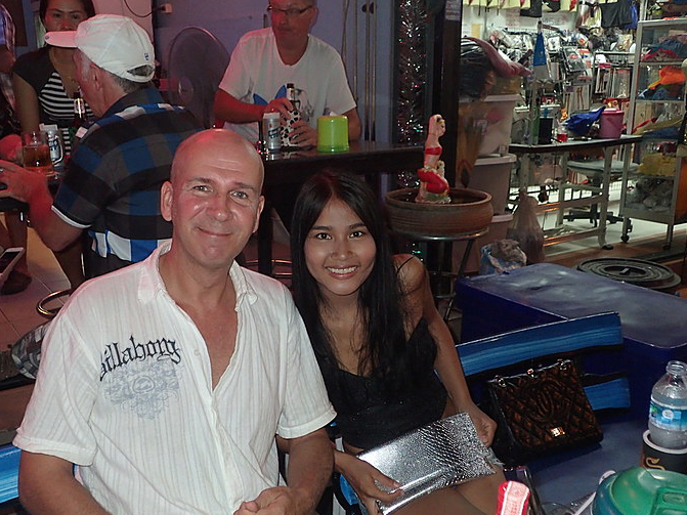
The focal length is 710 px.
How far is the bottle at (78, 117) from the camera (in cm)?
220.0
